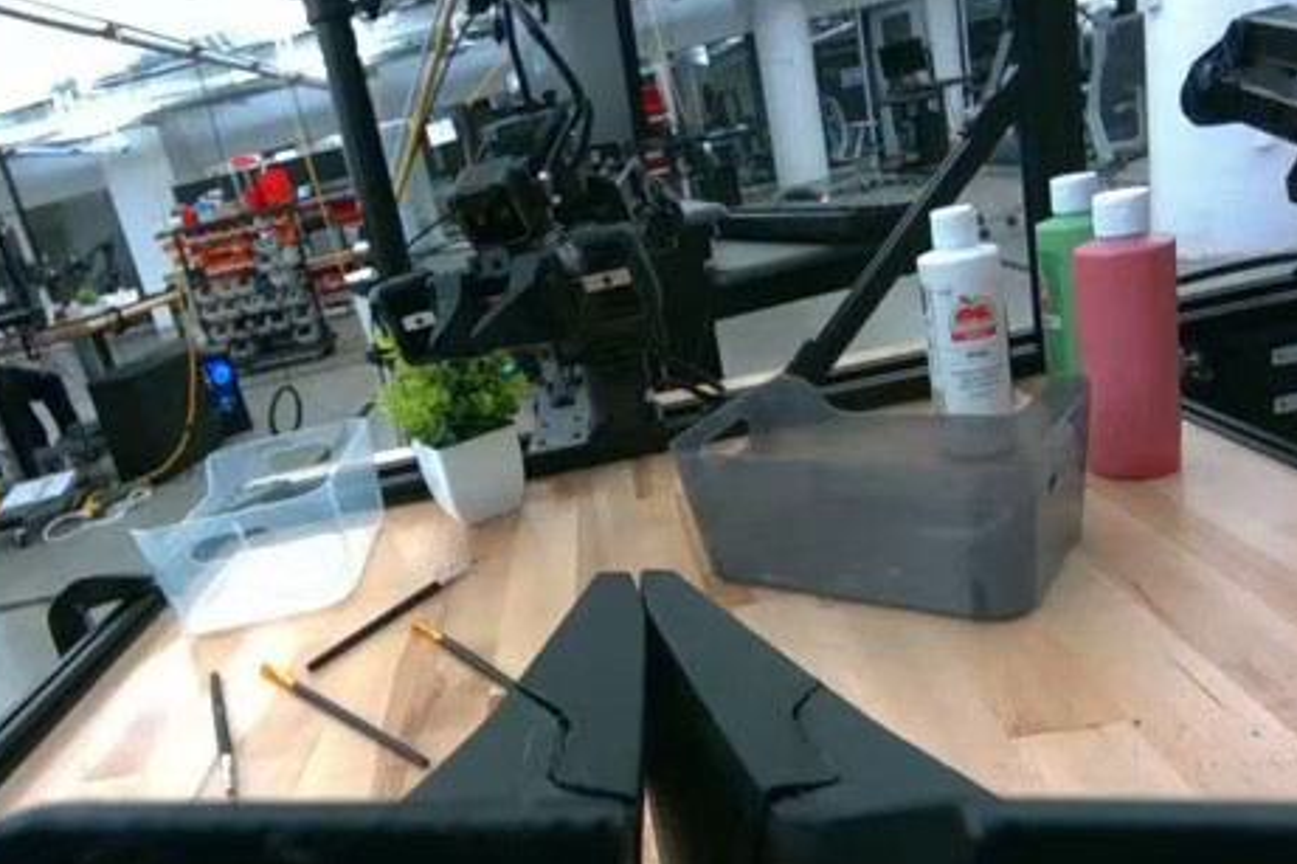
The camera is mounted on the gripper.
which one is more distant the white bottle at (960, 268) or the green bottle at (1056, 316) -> green bottle
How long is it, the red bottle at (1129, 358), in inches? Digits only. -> 6.6
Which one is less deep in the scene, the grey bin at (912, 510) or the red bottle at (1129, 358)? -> grey bin
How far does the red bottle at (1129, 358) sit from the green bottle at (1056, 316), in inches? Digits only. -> 4.3
